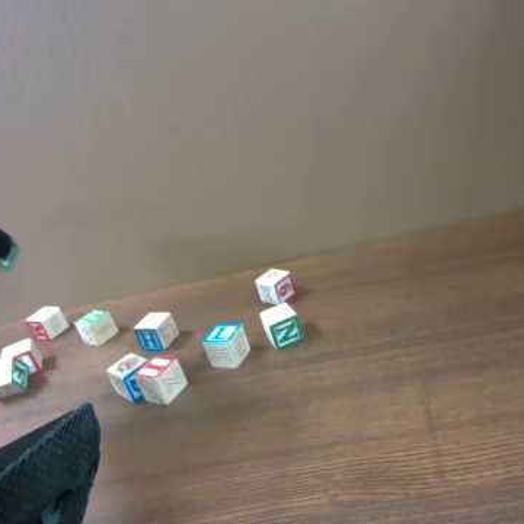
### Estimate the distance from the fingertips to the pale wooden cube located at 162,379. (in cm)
about 35.4 centimetres

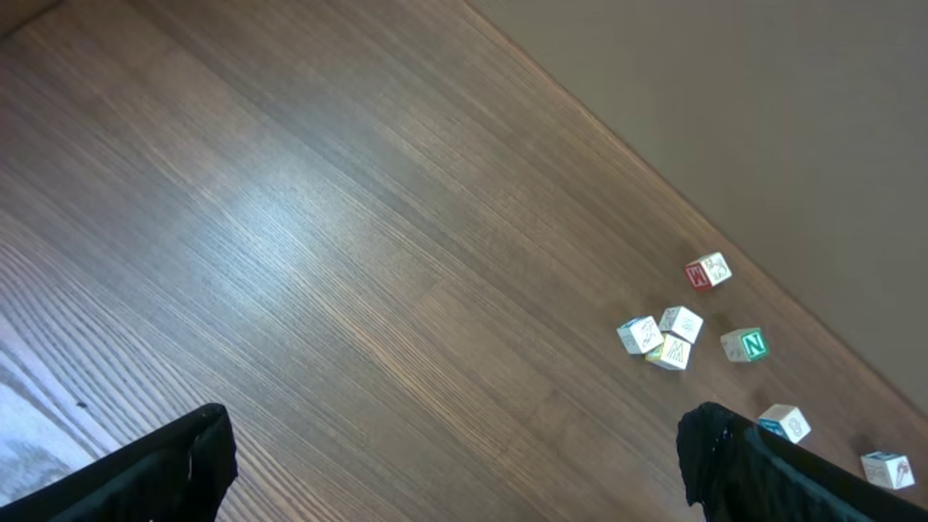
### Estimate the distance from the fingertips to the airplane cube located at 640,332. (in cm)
about 43.8 centimetres

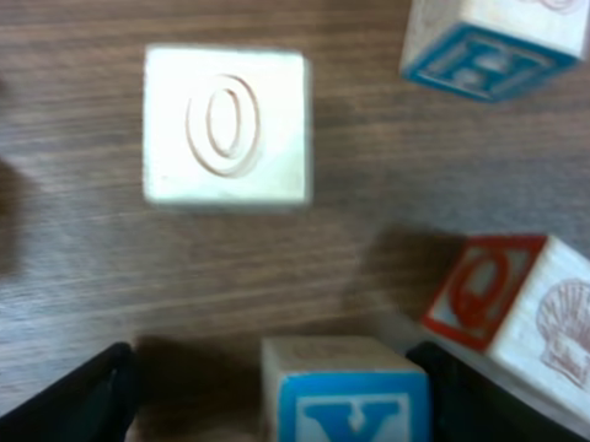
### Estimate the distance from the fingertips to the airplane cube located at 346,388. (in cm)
about 2.3 centimetres

